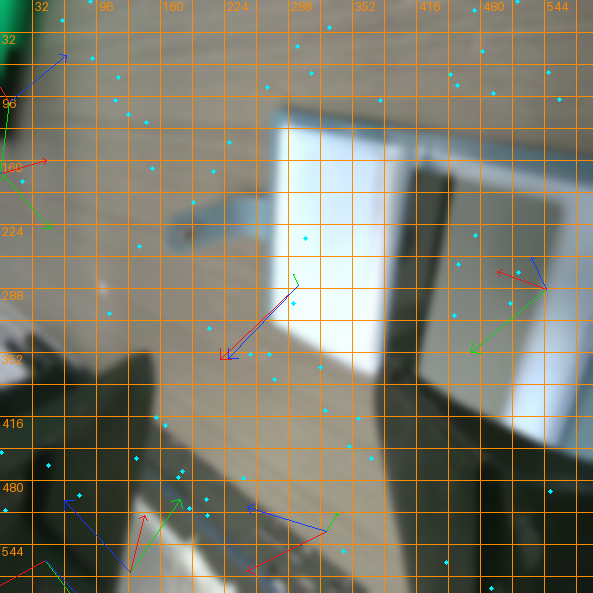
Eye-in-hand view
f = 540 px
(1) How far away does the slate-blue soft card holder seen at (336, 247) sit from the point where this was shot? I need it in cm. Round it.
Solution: About 22 centimeters
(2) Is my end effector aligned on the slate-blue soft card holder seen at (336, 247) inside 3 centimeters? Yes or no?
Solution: No
